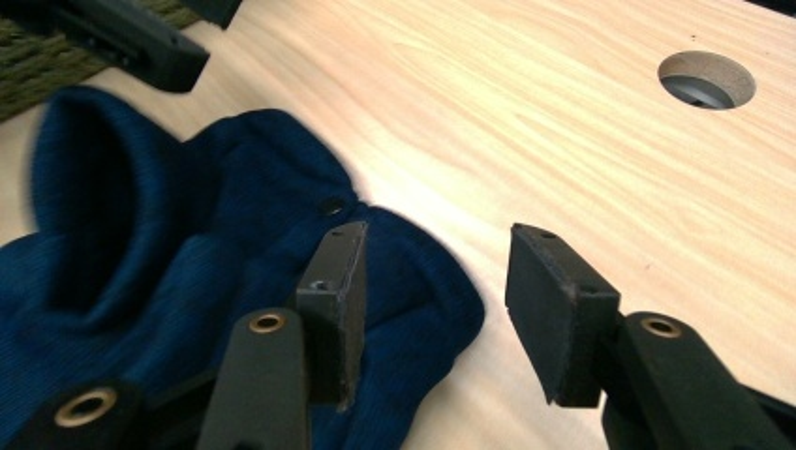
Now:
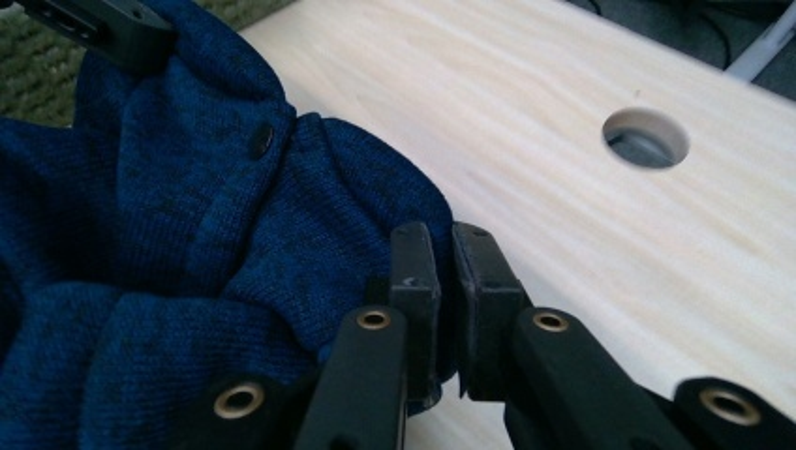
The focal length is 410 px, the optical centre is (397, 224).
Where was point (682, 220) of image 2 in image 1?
[755, 159]
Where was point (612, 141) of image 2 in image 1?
[668, 86]
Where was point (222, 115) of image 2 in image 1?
moved
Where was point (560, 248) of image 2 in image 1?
[623, 188]
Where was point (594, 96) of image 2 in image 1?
[646, 41]
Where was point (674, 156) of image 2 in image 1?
[737, 100]
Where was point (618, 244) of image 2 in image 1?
[686, 184]
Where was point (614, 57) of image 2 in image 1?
[665, 3]
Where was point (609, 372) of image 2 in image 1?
on the gripper
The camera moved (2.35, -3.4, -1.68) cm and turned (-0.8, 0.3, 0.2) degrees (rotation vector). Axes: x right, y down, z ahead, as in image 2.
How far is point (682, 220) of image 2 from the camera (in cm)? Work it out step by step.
In image 1: (755, 159)
Lens distortion: small
With the camera's turn undone = (755, 159) rotated by (0.8, -0.3, -0.2) degrees = (752, 152)
Disparity in x = 752 - 682 = 70 px
Pixels from centre = 752 - 397 = 355 px
Depth = (focal length * move right - pixels from centre * move ahead) / disparity = (410 * 2.35 - 355 * (-1.68)) / 70 = (963.5 - (-596.4)) / 70 = 1559.9 / 70 = 22.3 cm
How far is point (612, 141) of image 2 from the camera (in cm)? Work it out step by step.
In image 1: (668, 86)
Lens distortion: small
With the camera's turn undone = (668, 86) rotated by (0.8, -0.3, -0.2) degrees = (666, 79)
Disparity in y = 79 - 141 = -62 px
Pixels from centre = 79 - 224 = -145 px
Depth = (focal length * move down - pixels from centre * move ahead) / disparity = (410 * (-3.4) - (-145) * (-1.68)) / (-62) = (-1394 - 243.6) / (-62) = -1637.6 / (-62) = 26.4 cm
